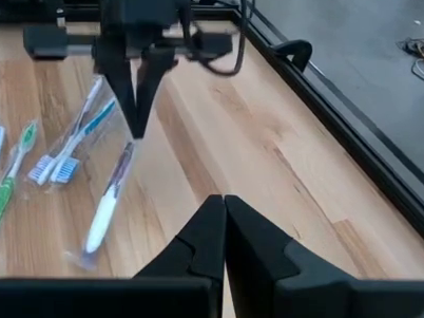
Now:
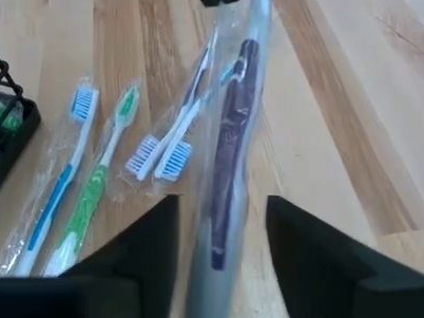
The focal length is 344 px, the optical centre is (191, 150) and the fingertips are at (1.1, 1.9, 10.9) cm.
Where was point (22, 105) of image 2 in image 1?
out of view
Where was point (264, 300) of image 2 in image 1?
[131, 251]
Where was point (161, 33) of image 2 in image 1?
[53, 89]
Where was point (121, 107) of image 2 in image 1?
[24, 136]
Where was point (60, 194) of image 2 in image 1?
out of view
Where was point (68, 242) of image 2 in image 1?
out of view
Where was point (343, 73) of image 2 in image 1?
[182, 114]
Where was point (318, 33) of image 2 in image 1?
[166, 89]
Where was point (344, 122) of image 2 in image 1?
[182, 142]
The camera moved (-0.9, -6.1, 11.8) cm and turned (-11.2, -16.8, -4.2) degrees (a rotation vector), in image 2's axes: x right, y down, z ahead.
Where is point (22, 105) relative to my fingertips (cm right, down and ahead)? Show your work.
In image 1: out of view, so can't triangulate
Estimated depth ≈ 24.5 cm
Right of the camera = (x − centre x) × depth / focal length = (22 − 191) × 24.5 / 344 = -12.0 cm
Down from the camera = (y − centre y) × depth / focal length = (105 − 150) × 24.5 / 344 = -3.2 cm
From the fingertips = (right, down, depth) − fingertips = (-12.0, -3.2, 24.5) − (1.1, 1.9, 10.9) = (-13.1, -5.1, 13.6) cm
Between the fingers? no
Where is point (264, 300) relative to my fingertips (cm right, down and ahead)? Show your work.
In image 1: (131, 251)
Lens distortion: small
Without the rotation = (131, 251) rotated by (11.2, 16.8, 4.2) degrees = (229, 179)
Disparity in y = 179 − 300 = -121 px
Pixels from centre = 179 − 150 = 29 px
Depth = (focal length × move down − pixels from centre × move ahead) / disparity = (344 × (-6.1) − 29 × 11.8) / (-121) = (-2098.4 − 342.2) / (-121) = -2440.6 / (-121) = 20.2 cm
Right of the camera = (x − centre x) × depth / focal length = (264 − 191) × 20.2 / 344 = 4.3 cm
Down from the camera = (y − centre y) × depth / focal length = (300 − 150) × 20.2 / 344 = 8.8 cm
From the fingertips = (right, down, depth) − fingertips = (4.3, 8.8, 20.2) − (1.1, 1.9, 10.9) = (3.2, 6.9, 9.3) cm
Between the fingers? no
